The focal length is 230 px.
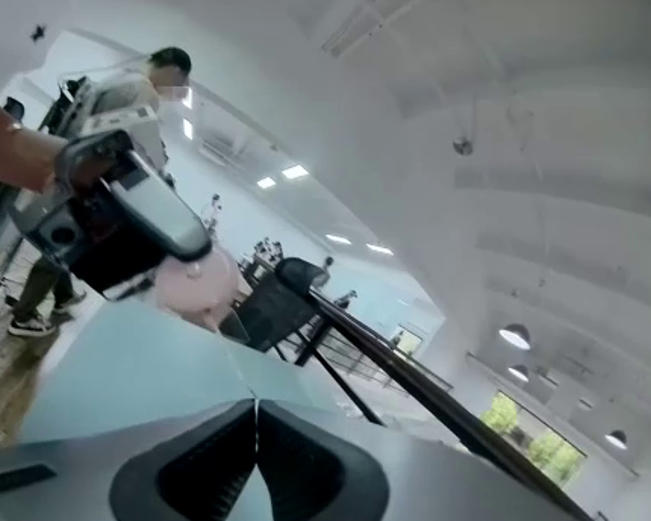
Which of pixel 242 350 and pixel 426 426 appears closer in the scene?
pixel 242 350

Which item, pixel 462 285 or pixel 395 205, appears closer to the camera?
pixel 395 205

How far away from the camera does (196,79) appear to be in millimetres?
1687

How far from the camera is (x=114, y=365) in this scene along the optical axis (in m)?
0.263

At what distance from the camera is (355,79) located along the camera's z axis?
2.415 meters

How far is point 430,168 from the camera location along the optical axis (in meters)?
3.347

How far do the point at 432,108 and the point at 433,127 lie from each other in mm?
350

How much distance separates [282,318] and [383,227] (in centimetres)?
255.0

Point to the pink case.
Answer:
(200, 285)

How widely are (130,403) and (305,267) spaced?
3.305 feet

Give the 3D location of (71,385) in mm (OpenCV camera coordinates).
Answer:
(-351, 178, 167)

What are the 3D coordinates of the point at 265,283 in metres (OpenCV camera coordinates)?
(-0.352, 0.139, 1.328)

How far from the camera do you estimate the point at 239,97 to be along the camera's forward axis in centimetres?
193.3

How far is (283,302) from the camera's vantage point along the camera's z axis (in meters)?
1.162

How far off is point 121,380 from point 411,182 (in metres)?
3.637

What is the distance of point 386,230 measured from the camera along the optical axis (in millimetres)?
3354

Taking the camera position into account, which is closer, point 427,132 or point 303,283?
point 303,283

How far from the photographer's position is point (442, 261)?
13.737ft
